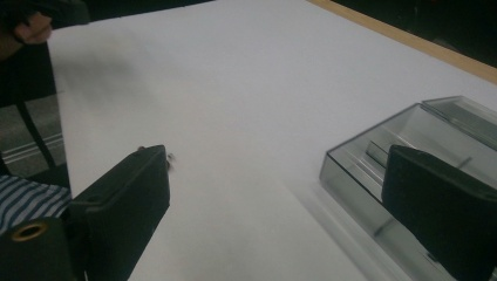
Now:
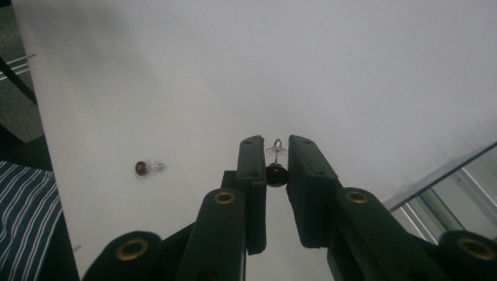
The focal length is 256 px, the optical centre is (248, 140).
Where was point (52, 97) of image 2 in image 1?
[72, 116]
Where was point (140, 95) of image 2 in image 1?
[142, 112]
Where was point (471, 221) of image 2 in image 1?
hidden
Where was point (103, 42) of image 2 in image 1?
[117, 83]
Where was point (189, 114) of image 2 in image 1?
[180, 121]
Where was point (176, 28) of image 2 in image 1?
[172, 74]
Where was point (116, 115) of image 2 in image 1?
[122, 124]
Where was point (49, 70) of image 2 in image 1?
[73, 100]
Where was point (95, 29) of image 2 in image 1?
[111, 76]
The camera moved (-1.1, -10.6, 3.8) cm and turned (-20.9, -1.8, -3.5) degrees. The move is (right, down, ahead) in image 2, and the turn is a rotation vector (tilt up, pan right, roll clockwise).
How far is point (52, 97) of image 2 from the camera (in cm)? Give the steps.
In image 1: (72, 116)
Lens distortion: small
Without the rotation = (72, 116) rotated by (20.9, 1.8, 3.5) degrees = (69, 3)
Shift in y = 3 - 97 = -94 px
Pixels from centre = 3 - 140 = -137 px
Depth = (focal length * move down - pixels from centre * move ahead) / shift = (256 * (-10.6) - (-137) * 3.8) / (-94) = (-2713.6 - (-520.6)) / (-94) = -2193 / (-94) = 23.3 cm
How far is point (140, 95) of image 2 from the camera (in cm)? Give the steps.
In image 1: (142, 112)
Lens distortion: small
Without the rotation = (142, 112) rotated by (20.9, 1.8, 3.5) degrees = (144, 3)
Shift in y = 3 - 95 = -92 px
Pixels from centre = 3 - 140 = -137 px
Depth = (focal length * move down - pixels from centre * move ahead) / shift = (256 * (-10.6) - (-137) * 3.8) / (-92) = (-2713.6 - (-520.6)) / (-92) = -2193 / (-92) = 23.8 cm
